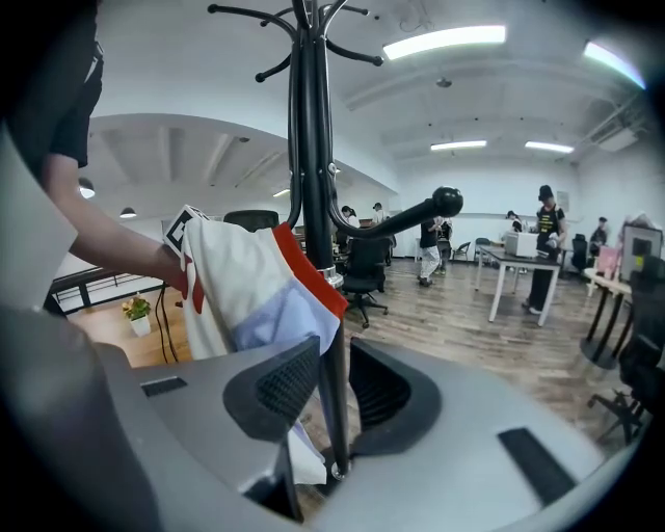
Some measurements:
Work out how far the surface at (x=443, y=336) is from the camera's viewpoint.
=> 51.5 in.
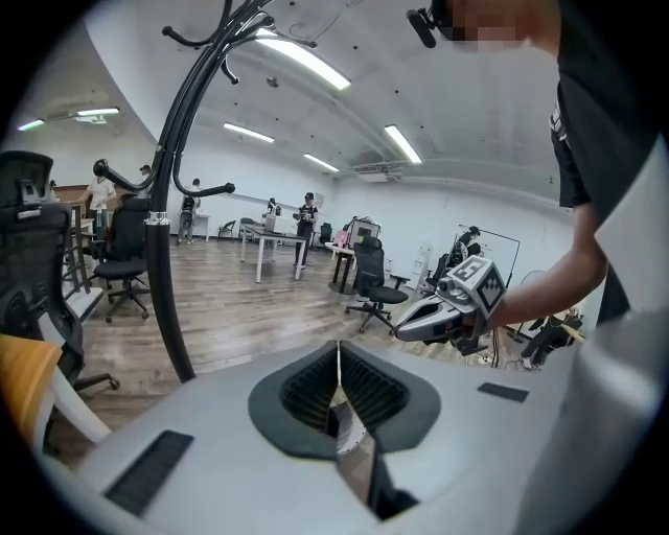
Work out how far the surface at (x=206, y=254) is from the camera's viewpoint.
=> 110.6 in.
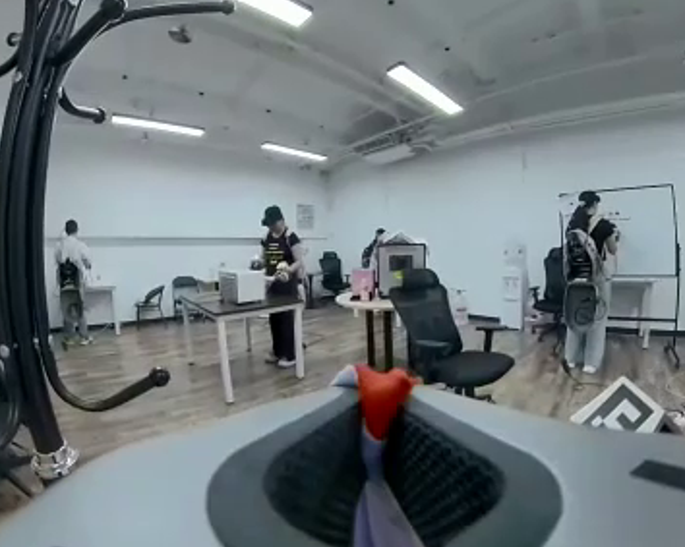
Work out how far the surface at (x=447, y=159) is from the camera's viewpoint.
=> 172.5 in.
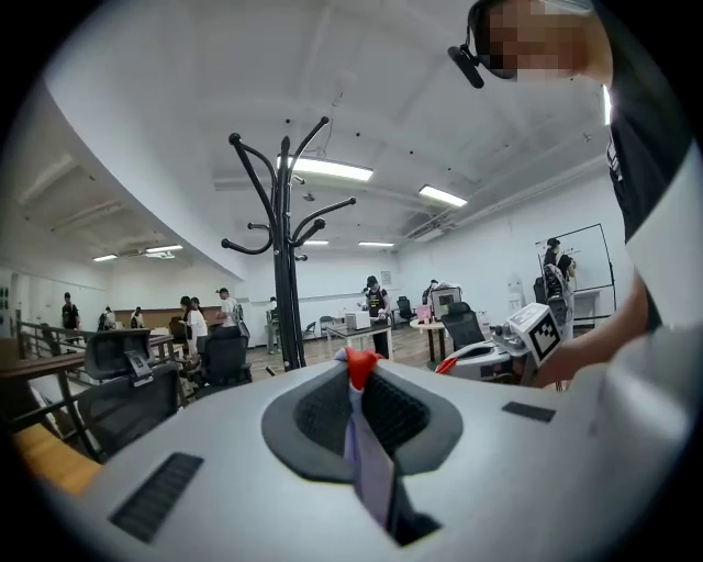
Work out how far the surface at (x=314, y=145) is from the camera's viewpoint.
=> 85.1 in.
